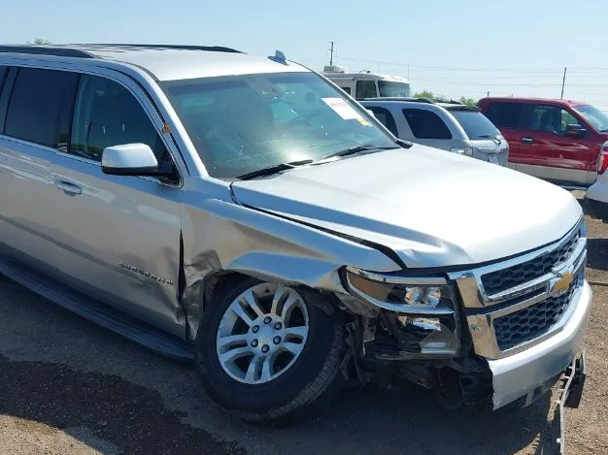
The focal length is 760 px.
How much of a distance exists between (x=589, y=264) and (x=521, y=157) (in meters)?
6.81

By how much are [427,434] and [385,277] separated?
107cm

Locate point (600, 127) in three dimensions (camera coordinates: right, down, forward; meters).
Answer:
(5.57, -1.88, 14.69)

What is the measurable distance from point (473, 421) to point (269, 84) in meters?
2.49

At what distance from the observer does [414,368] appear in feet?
11.7

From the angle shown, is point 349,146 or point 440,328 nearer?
point 440,328

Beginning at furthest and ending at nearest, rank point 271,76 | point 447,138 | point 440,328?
point 447,138
point 271,76
point 440,328

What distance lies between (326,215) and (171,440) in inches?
55.4

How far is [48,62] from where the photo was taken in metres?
5.51

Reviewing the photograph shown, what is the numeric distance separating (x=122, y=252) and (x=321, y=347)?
1.57m

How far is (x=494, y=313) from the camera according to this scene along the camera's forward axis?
3.49 meters

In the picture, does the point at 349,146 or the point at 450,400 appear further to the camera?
the point at 349,146

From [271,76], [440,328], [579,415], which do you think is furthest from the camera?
[271,76]

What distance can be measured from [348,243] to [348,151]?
1418mm

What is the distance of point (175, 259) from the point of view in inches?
168

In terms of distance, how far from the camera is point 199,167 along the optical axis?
4.24 m

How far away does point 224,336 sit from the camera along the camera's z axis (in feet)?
13.1

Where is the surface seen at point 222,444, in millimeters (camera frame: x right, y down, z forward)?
(-411, 1104, 3825)

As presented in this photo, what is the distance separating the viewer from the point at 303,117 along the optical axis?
496 centimetres

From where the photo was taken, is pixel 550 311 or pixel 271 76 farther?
pixel 271 76

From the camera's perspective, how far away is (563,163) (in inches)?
571

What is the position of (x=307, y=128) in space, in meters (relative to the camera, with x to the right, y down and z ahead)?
(0.02, -0.63, 4.88)

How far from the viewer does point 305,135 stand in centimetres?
480
